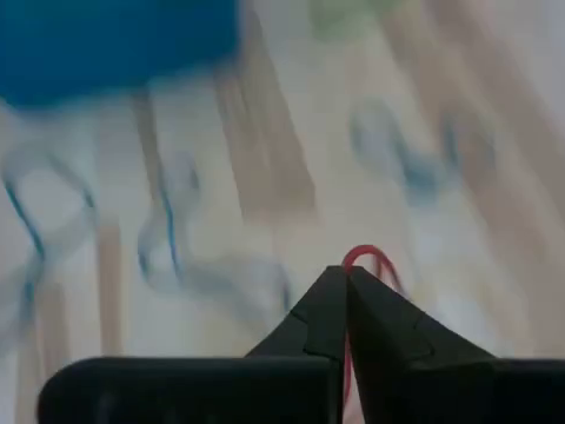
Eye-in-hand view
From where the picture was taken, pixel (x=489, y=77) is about 27.0 cm away.
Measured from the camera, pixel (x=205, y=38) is 25.1 cm away.
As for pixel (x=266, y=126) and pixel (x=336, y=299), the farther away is pixel (x=266, y=126).
